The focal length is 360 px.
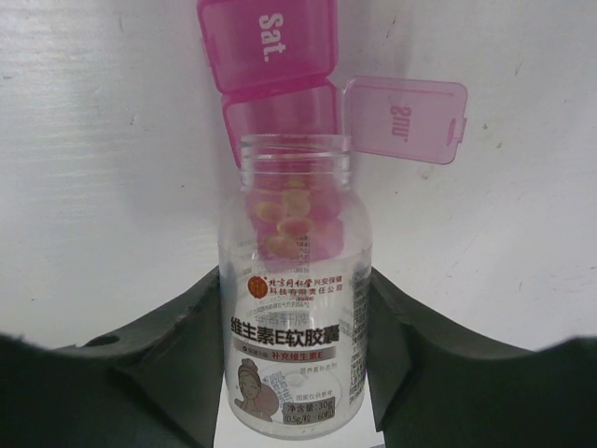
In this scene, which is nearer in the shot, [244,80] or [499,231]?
[244,80]

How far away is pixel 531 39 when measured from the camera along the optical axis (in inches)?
5.79

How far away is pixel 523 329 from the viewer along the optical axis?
1.063ft

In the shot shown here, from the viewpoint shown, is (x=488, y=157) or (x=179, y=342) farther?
(x=488, y=157)

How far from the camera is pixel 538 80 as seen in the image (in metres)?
0.160

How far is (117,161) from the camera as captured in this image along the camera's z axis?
0.141 m

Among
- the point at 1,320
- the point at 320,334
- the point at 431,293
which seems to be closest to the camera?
the point at 320,334

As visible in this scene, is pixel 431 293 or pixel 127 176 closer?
pixel 127 176

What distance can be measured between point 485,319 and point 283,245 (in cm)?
25.8

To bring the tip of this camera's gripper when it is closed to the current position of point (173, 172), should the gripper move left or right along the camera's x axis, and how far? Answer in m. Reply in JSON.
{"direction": "left", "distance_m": 0.051}

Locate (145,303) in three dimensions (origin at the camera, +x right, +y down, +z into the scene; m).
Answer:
(-0.083, 0.042, 0.195)

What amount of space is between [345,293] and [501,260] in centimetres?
18.4

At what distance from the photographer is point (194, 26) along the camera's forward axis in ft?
0.386

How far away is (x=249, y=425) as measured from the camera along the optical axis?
0.117m

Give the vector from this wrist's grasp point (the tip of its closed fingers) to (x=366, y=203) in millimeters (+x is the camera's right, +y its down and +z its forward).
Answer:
(35, -30, 35)

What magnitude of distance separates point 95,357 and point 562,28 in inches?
7.64

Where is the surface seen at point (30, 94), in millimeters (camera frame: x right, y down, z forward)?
(-90, -44, 120)

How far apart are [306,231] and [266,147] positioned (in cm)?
2.7

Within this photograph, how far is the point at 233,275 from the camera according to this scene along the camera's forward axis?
0.109 meters

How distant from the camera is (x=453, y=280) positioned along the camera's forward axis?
0.810 ft

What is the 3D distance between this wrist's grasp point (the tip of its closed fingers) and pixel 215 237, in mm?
50

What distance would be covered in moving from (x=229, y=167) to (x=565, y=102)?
16.1 centimetres

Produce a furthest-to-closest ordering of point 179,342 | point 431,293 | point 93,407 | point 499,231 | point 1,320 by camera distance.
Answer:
point 431,293 > point 499,231 > point 1,320 > point 179,342 > point 93,407

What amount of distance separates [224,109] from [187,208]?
0.195 feet

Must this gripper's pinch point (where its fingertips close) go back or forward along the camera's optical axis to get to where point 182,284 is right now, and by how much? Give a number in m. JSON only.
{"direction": "forward", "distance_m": 0.043}

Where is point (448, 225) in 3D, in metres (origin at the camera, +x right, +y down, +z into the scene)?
(0.086, -0.001, 0.209)

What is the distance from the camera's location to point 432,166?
0.586 ft
